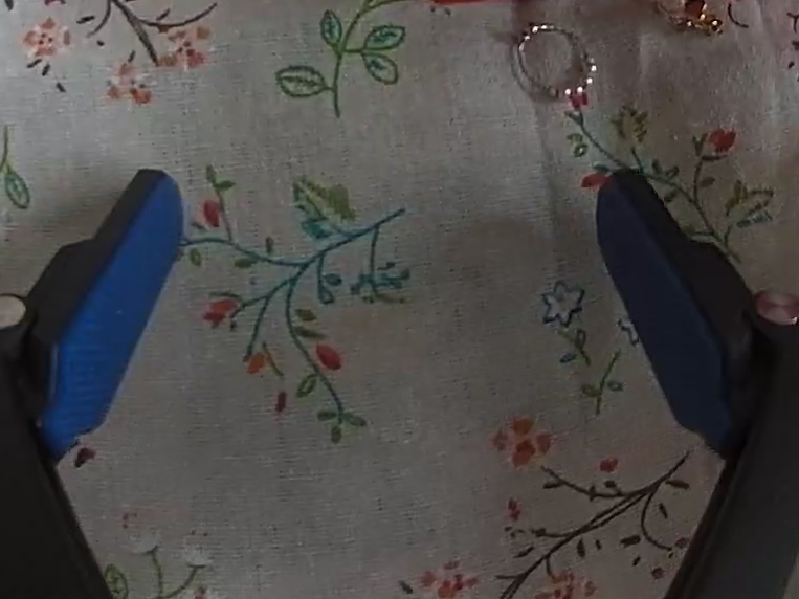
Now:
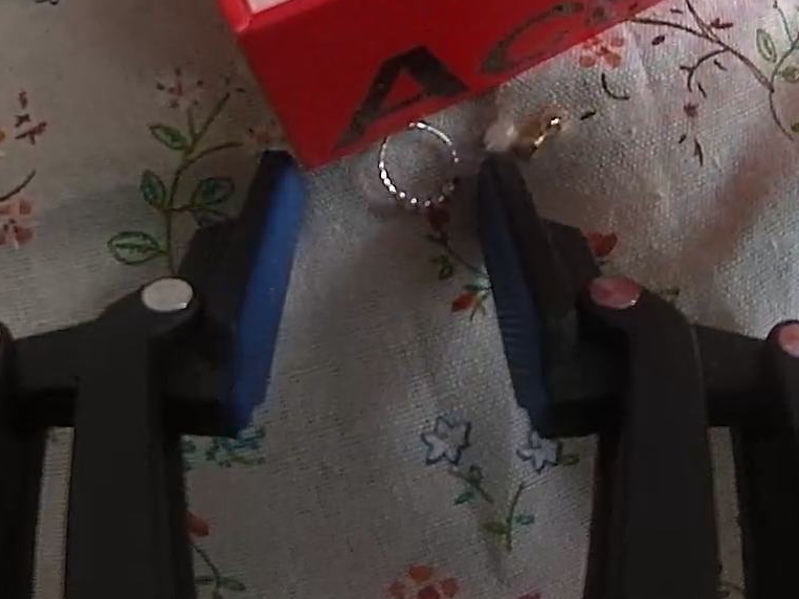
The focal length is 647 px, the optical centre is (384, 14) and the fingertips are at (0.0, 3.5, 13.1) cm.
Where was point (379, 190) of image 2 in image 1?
[530, 69]
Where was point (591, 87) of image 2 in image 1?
[719, 10]
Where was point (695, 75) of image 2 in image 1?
out of view
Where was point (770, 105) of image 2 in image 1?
out of view
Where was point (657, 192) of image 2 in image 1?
[769, 103]
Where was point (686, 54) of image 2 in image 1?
[791, 5]
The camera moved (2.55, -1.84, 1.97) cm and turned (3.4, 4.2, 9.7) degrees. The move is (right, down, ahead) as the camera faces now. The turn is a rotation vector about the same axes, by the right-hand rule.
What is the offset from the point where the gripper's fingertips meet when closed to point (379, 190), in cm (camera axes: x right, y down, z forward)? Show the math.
In image 1: (530, 69)
Lens distortion: small
Corrected for the turn = (530, 69) rotated by (-3.4, -4.2, -9.7) degrees = (492, 85)
Disparity in x = 492 - 379 = 113 px
Pixels from centre = 492 - 384 = 108 px
Depth = (focal length * move right - pixels from centre * move ahead) / disparity = (647 * 2.55 - 108 * 1.97) / 113 = (1649.85 - 212.76) / 113 = 1437.09 / 113 = 12.7 cm
Right of the camera = (x - centre x) * depth / focal length = (379 - 384) * 12.7 / 647 = -0.1 cm
Down from the camera = (y - centre y) * depth / focal length = (190 - 14) * 12.7 / 647 = 3.5 cm
Offset = (right, down, depth) - fingertips = (-0.1, 3.5, 12.7) - (0.0, 3.5, 13.1) = (-0.1, 0.0, -0.4) cm
If I closed now, would that point be between the fingertips? yes
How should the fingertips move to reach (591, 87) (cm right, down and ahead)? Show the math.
In image 1: (719, 10)
Lens distortion: too large to triangulate
Depth: about 12.3 cm
Right of the camera: about 4.1 cm
Down from the camera: about 1.4 cm
Offset = (right, down, depth) - fingertips = (4.1, 1.4, 12.3) - (0.0, 3.5, 13.1) = (4.1, -2.1, -0.8) cm
If I closed now, would that point be between the fingertips? no
